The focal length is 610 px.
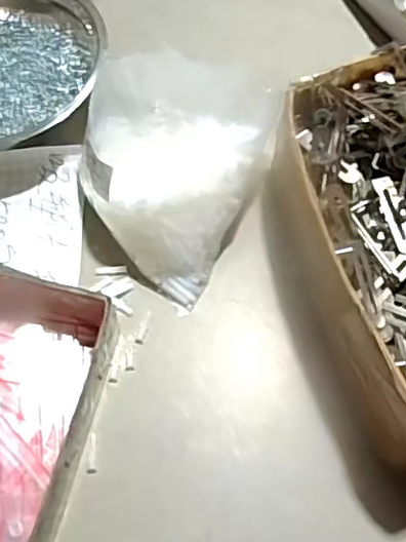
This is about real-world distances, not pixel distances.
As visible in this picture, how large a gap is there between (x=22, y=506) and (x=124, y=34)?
0.518 metres

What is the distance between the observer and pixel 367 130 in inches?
20.88

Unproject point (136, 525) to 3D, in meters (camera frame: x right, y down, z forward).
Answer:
(-0.052, 0.195, 0.490)

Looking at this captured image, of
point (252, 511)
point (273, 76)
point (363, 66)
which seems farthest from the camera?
point (273, 76)

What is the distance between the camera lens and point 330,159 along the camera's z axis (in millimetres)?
513

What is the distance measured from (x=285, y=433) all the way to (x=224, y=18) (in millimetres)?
498

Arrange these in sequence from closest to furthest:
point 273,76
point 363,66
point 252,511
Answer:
point 252,511 → point 363,66 → point 273,76

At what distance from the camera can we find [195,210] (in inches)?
21.34

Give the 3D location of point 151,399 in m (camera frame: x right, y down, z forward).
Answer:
(-0.045, 0.109, 0.533)

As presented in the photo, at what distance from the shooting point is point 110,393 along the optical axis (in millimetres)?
533

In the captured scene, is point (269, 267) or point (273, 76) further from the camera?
point (273, 76)

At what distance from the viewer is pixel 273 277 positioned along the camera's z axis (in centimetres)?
59.2

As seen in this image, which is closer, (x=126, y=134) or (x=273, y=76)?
(x=126, y=134)

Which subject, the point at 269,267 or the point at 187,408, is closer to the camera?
the point at 187,408

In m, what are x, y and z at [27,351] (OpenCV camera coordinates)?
(-0.149, 0.068, 0.519)

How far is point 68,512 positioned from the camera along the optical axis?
0.493m

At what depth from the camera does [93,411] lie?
20.66 inches

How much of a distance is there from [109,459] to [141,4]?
0.531m

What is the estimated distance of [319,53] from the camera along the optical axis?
0.700m

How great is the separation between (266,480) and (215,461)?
0.042 meters

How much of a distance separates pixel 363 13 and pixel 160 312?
0.447 m

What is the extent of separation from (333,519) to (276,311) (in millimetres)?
178

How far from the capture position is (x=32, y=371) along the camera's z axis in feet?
1.678
